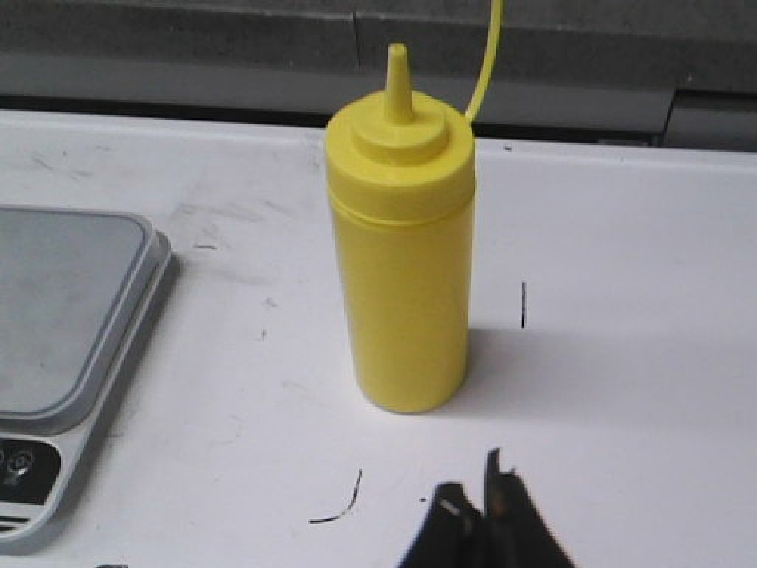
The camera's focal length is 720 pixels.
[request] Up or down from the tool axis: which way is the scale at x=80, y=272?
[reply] down
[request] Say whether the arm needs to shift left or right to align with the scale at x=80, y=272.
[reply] left
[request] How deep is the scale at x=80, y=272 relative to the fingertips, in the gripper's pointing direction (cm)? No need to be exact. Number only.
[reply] 29
